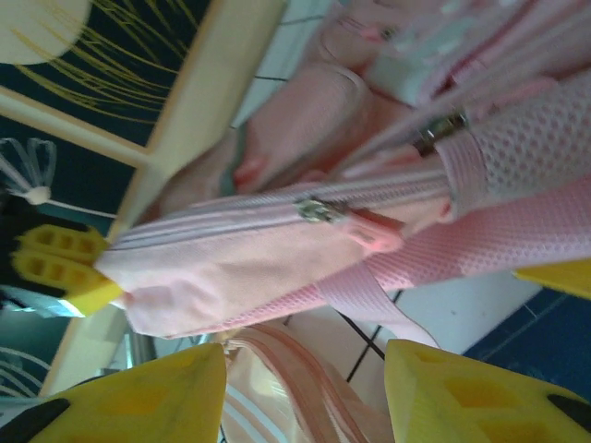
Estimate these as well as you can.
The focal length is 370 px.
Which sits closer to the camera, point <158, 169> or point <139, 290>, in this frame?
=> point <139, 290>
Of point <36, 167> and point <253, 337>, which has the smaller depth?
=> point <253, 337>
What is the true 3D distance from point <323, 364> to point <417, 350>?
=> around 7.6 inches
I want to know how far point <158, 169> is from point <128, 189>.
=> around 2.7 inches
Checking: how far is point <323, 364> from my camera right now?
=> around 10.3 inches
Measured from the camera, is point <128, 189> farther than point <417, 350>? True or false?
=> true
